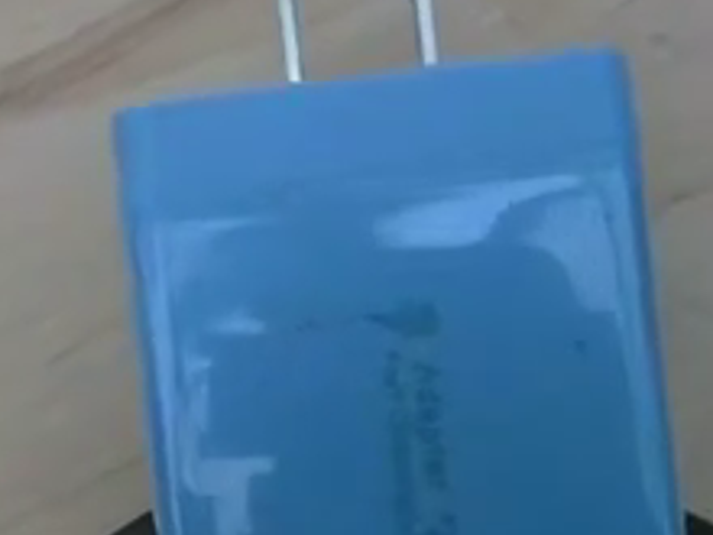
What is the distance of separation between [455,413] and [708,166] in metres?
0.049

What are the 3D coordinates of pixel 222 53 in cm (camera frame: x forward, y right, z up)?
(12.1, -1.5, 2.4)

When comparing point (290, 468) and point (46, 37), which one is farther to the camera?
point (46, 37)

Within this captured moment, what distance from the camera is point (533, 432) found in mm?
86

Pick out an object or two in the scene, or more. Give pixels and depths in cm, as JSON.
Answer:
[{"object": "blue charger", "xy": [400, 387], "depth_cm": 8.7}]

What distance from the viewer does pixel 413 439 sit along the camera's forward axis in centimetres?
8.6

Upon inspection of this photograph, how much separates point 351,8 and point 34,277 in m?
0.047

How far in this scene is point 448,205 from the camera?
0.289 feet

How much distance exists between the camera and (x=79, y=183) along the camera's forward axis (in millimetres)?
120

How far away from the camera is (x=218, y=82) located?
0.120 metres

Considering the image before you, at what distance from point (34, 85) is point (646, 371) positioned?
0.076 meters

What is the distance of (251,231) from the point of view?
8.8 centimetres

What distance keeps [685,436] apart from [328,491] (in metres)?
0.047

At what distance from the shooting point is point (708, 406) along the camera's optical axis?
0.114m

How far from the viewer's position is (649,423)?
3.42 inches

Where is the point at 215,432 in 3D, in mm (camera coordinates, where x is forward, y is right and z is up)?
(86, -12, -14)

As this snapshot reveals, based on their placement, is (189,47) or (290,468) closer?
(290,468)

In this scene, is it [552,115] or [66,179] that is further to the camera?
[66,179]
